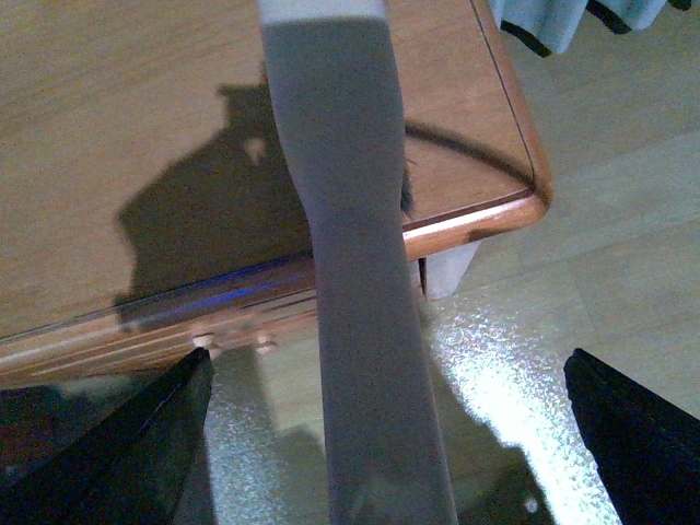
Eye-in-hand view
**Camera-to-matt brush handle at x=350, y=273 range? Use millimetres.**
102 mm

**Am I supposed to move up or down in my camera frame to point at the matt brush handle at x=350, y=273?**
Up

